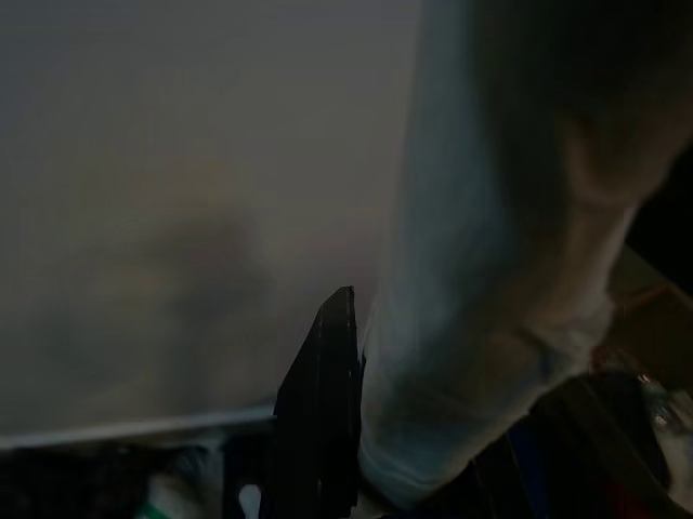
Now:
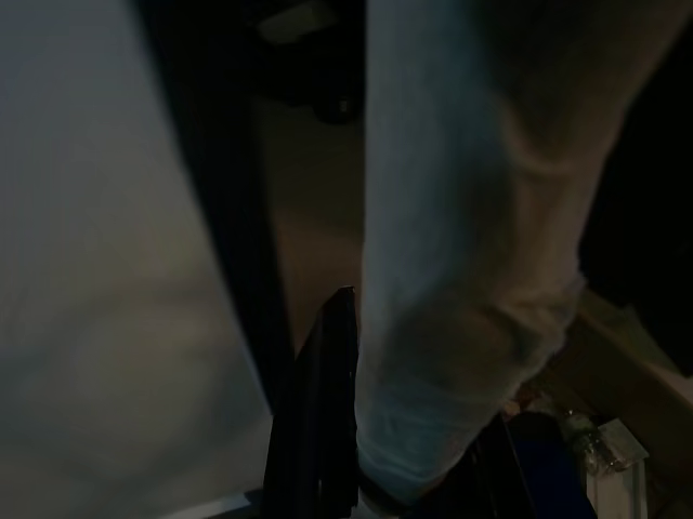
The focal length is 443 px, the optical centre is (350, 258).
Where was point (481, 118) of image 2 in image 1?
on the gripper
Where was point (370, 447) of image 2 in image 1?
on the gripper
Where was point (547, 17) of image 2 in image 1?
on the gripper
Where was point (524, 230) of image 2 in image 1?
on the gripper
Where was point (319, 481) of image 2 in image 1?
on the gripper
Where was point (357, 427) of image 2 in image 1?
on the gripper
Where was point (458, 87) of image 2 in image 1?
on the gripper
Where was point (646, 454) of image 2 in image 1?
out of view
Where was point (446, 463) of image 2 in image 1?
on the gripper
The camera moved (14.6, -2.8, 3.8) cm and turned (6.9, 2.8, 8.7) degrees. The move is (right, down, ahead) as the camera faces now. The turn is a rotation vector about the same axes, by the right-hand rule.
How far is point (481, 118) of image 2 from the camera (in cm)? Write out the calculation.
In image 1: it moves with the camera, so can't triangulate
Depth ≈ 4.5 cm
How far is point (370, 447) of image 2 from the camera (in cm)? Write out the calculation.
In image 1: it moves with the camera, so can't triangulate
Depth ≈ 6.5 cm
